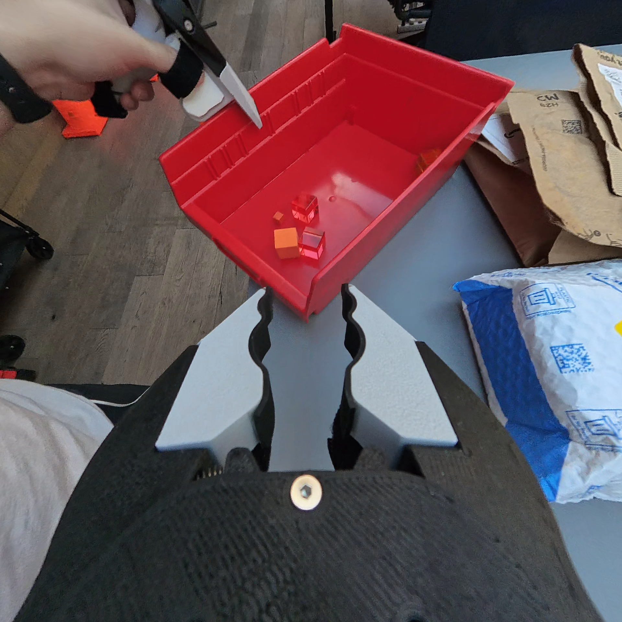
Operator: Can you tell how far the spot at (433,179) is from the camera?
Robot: 252 mm
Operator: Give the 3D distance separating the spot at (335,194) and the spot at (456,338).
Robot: 229 mm
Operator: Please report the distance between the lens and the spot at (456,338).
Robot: 266 mm
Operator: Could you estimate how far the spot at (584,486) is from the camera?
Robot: 149 mm
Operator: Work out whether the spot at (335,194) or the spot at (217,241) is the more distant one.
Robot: The spot at (335,194)
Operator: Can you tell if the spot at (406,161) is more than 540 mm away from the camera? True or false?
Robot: False
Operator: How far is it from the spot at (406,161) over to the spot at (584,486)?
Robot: 368 mm
